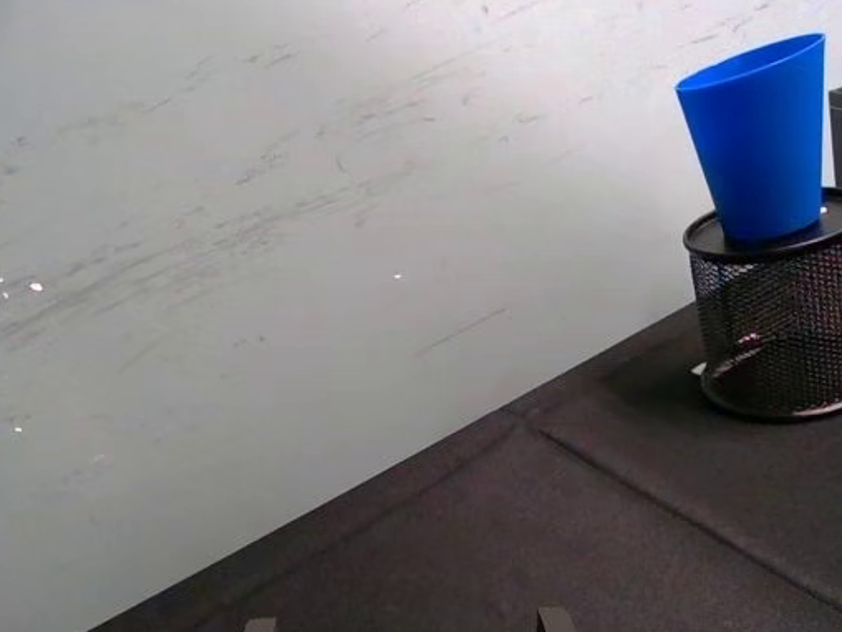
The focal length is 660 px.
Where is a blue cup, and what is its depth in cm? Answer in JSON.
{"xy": [753, 106], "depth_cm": 29.2}
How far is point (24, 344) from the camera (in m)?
0.613
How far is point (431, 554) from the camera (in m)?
0.361
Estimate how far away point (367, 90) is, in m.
0.632
